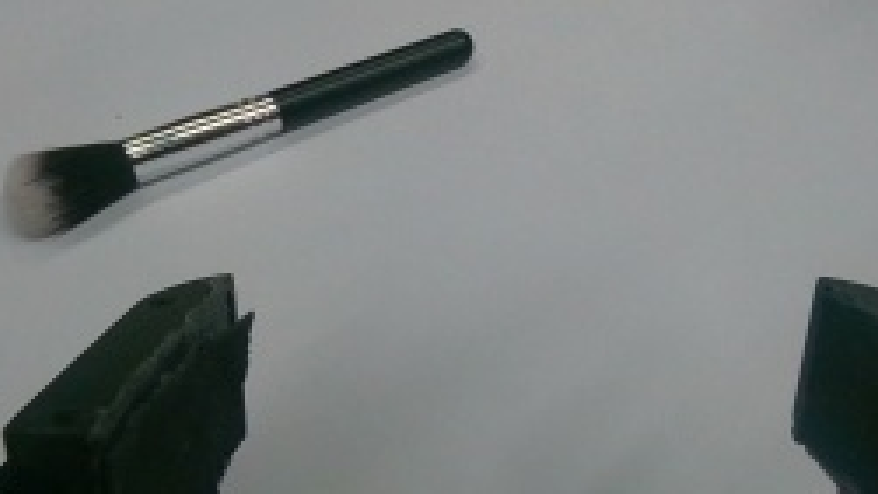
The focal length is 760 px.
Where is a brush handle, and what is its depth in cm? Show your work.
Position in the image: (355, 85)
Edges: (279, 111), (471, 45)
Apparent size = sqrt((471 - 279)^2 + (111 - 45)^2) = 203 px
Actual size ≈ 6.9 cm
Distance from the camera = focal length * actual size / apparent size = 760 * 6.9 / 203 = 25.8 cm
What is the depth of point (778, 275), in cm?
21.1
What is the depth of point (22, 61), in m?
0.252
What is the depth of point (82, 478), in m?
0.063
